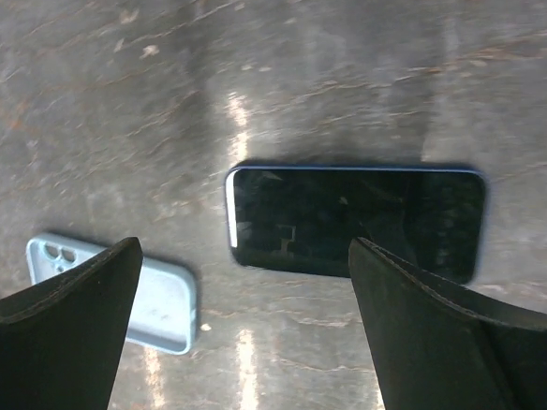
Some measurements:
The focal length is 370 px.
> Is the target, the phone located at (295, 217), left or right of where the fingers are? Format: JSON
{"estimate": "right"}
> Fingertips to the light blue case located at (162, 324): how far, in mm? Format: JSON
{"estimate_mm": 180}
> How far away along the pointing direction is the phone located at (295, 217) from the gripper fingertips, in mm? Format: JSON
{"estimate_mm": 53}
